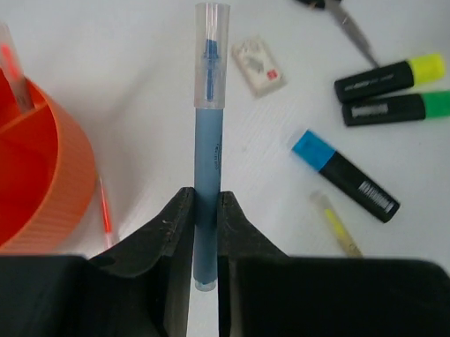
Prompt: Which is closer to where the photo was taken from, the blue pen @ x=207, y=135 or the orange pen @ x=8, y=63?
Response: the blue pen

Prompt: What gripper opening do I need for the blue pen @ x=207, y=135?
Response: 1.1 cm

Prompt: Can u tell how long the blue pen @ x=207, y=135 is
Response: 12.0 cm

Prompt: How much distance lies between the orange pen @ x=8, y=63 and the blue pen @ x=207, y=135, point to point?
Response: 17.3 cm

